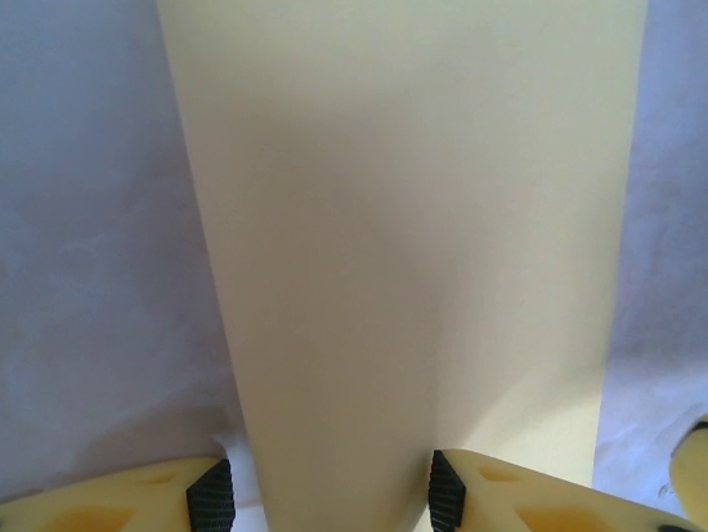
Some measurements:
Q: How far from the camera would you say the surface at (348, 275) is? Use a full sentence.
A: From where the picture was taken, the surface at (348, 275) is about 8.8 centimeters away.
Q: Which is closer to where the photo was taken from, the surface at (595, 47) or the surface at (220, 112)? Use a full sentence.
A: Measured from the camera, the closer of the surface at (595, 47) and the surface at (220, 112) is the surface at (220, 112).
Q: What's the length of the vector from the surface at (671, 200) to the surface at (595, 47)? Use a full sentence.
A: As the crow flies, the surface at (671, 200) to the surface at (595, 47) is 4.4 centimeters.
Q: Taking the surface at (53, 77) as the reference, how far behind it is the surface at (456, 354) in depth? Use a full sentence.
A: The surface at (456, 354) is more remote from the camera than the surface at (53, 77) by 4.4 centimeters.
